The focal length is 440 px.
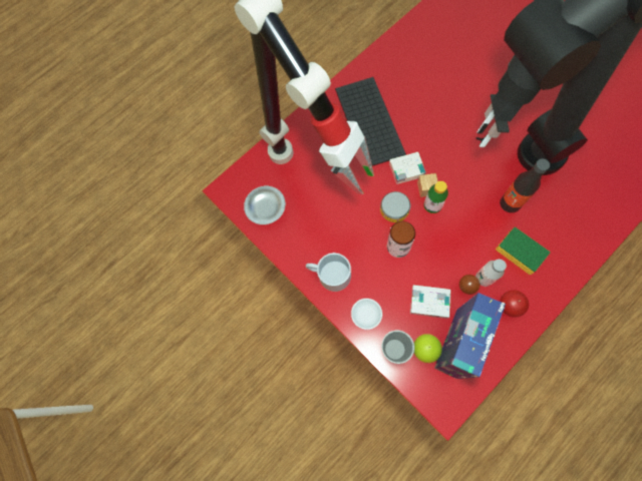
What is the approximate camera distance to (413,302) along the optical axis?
115.3cm

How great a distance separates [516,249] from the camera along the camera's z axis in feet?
3.843

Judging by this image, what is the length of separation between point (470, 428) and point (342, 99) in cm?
127.6

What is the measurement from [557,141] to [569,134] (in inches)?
1.58

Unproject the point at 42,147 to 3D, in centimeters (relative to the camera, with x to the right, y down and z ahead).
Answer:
(-139.2, -46.4, 218.4)

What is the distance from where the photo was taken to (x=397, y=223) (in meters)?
1.129

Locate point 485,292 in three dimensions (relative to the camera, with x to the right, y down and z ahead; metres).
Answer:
(0.442, 0.139, 1.177)

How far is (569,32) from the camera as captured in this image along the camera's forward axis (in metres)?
0.684

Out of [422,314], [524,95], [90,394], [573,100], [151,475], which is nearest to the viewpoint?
[524,95]

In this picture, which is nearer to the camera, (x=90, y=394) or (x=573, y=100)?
(x=573, y=100)

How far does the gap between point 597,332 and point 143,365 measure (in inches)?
71.65

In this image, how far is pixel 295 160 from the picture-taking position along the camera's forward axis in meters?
1.349

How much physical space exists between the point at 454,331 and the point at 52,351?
1.682 metres

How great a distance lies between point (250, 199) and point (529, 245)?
79.1 centimetres

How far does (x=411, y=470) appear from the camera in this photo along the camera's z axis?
1.605 meters

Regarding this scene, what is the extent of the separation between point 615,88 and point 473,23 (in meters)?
0.486

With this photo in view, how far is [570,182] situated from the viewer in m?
1.257

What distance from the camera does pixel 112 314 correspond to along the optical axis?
1882 mm

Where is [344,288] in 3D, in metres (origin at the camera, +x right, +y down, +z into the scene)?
(0.065, 0.131, 1.204)

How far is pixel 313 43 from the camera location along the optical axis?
7.421ft

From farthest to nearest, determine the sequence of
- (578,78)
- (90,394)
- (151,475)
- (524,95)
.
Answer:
(90,394) → (151,475) → (578,78) → (524,95)

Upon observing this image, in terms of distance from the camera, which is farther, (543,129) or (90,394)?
(90,394)
